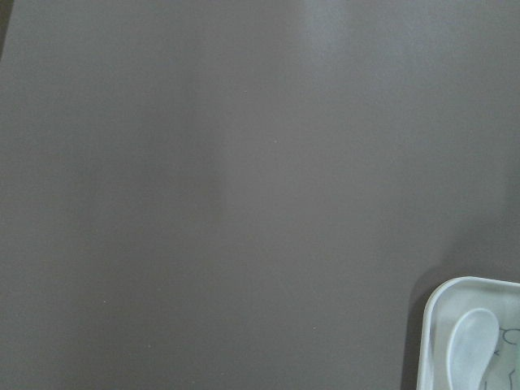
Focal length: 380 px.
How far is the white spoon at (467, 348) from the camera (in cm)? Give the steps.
True size: about 3.5 cm
Opposite edges: (448, 343), (491, 356)
Size in the image = sqrt((491 - 448)^2 + (356 - 343)^2) = 45 px
Depth = focal length * true size / size in the image = 380 * 3.5 / 45 = 29.6 cm
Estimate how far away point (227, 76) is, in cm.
29.7
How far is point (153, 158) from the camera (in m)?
0.286
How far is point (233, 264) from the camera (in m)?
0.283
